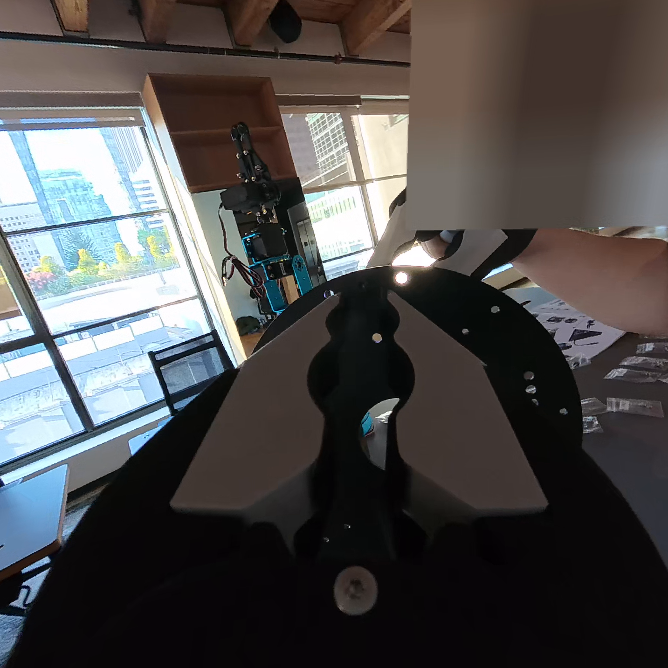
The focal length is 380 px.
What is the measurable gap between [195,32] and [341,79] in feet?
4.707

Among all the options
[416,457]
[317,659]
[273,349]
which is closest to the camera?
[317,659]

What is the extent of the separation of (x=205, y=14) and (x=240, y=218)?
12.331 ft

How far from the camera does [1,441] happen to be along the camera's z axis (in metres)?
3.046

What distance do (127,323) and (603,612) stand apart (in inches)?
149.64

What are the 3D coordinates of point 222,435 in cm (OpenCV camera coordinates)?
(-2.2, 2.1, 8.0)

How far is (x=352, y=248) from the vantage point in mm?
4519

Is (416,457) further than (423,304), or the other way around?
(423,304)

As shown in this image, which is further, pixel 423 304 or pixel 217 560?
pixel 423 304

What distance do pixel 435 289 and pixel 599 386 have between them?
0.536 metres

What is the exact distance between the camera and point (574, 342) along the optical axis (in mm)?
703

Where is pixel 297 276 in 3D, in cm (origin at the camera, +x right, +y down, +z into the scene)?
(-4.4, -7.4, 47.9)

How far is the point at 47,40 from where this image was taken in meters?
2.391

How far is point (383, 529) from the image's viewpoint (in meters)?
0.175

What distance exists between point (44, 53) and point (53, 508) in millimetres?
2993

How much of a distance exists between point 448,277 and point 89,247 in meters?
3.728

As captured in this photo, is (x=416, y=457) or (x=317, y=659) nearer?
(x=317, y=659)

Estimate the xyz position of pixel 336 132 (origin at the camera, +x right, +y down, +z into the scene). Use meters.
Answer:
(0.046, -2.270, 4.185)

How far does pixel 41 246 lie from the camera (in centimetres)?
306.6

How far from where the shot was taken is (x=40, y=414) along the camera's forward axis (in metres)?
3.147

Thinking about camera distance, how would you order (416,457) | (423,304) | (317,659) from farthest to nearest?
(423,304) > (416,457) > (317,659)

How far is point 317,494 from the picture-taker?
0.074 m

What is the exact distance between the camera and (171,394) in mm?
2477
